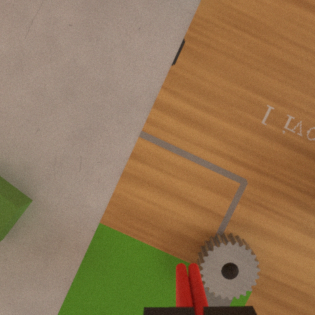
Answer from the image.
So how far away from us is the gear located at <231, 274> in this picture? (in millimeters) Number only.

170

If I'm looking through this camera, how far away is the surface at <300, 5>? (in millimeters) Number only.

166

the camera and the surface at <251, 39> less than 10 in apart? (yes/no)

Yes.

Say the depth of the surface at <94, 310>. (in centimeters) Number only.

18.4

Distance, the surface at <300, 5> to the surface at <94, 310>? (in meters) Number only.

0.188

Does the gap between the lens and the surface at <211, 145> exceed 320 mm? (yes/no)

No.

